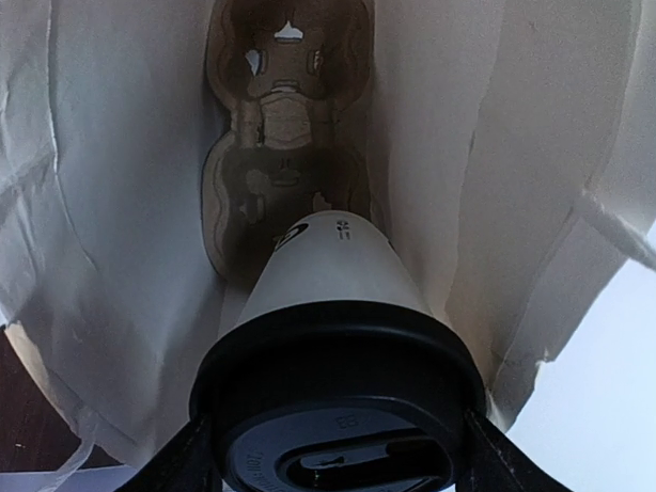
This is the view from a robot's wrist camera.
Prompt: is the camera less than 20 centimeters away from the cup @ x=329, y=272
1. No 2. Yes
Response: 2

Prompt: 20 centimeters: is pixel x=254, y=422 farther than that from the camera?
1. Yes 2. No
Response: 2

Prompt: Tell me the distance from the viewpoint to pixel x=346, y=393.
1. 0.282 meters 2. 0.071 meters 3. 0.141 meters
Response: 2

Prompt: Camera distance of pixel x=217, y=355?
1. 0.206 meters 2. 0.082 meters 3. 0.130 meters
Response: 2

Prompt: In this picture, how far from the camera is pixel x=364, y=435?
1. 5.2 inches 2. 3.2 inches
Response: 2

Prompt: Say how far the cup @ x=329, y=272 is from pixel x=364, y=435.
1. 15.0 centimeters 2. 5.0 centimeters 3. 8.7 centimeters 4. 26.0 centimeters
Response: 2

